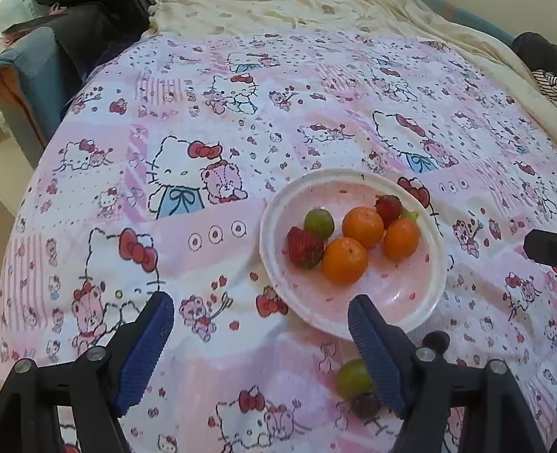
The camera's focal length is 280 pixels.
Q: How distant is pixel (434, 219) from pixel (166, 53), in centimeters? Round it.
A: 59 centimeters
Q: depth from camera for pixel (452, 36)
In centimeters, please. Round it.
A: 71 centimeters
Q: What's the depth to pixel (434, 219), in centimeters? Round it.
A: 31 centimeters
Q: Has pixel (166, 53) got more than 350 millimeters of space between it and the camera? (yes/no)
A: yes
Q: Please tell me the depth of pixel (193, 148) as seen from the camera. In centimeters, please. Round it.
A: 34 centimeters
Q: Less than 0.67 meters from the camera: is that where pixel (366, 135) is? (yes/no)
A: yes
